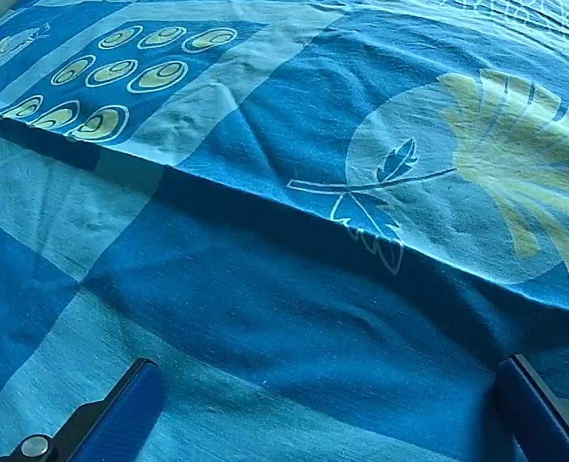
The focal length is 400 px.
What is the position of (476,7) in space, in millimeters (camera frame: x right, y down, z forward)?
(142, -174, 250)

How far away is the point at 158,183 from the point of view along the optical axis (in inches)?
6.06

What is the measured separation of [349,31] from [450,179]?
0.14 metres

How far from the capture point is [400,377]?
0.319 feet

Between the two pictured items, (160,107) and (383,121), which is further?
(160,107)

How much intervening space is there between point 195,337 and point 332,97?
12.2cm

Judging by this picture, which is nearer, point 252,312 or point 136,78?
point 252,312

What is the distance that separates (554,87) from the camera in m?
0.17

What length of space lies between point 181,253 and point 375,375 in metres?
0.07

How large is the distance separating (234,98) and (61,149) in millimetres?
92

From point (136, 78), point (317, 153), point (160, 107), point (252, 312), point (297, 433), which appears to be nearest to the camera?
point (297, 433)

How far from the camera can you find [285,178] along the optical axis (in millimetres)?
148

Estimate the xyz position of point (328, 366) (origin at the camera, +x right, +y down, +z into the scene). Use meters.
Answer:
(0.011, 0.036, 0.102)

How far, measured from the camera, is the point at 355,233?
126 mm

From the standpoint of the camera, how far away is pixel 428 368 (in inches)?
3.83

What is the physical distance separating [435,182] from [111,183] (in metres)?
0.13

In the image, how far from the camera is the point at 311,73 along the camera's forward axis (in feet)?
0.64

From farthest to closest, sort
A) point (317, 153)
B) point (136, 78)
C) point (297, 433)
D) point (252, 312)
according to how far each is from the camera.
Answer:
point (136, 78) > point (317, 153) > point (252, 312) > point (297, 433)

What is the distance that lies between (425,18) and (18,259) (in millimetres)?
270

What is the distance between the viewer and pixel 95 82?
22.3cm

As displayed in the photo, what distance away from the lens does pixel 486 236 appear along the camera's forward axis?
12.0cm

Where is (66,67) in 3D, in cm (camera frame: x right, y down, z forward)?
(-16.4, -12.0, 25.1)

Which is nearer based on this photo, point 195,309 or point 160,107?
point 195,309
